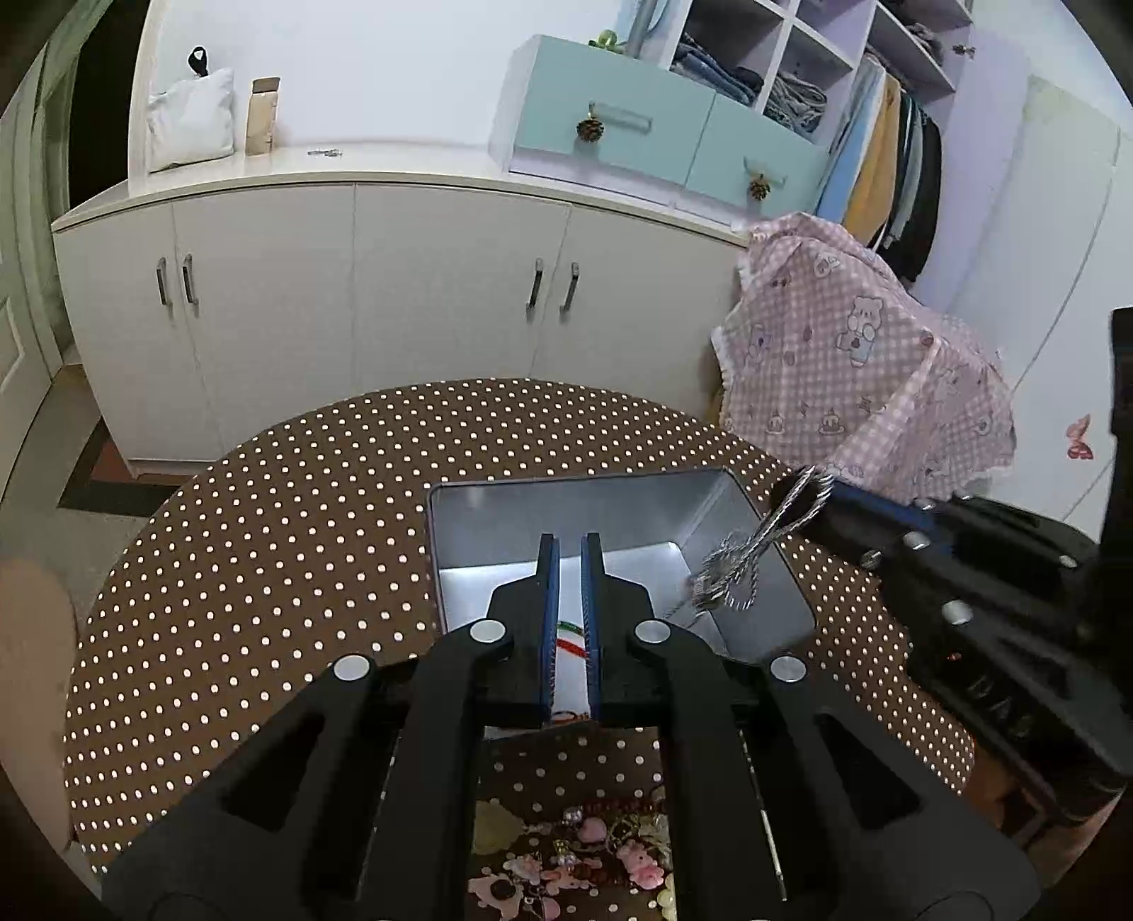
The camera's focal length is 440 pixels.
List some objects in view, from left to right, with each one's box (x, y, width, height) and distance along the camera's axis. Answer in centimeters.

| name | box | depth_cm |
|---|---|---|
| white cabinet | [173, 185, 180, 265] | 60.0 |
| white cabinet | [354, 186, 215, 206] | 73.0 |
| gray metal tray | [427, 468, 388, 194] | 22.2 |
| white cabinet | [533, 207, 208, 209] | 85.8 |
| pine cone | [576, 115, 28, 27] | 65.2 |
| pink checkered cloth | [712, 213, 303, 290] | 72.3 |
| hanging clothes | [814, 55, 73, 167] | 73.0 |
| hanging clothes | [841, 74, 60, 172] | 77.3 |

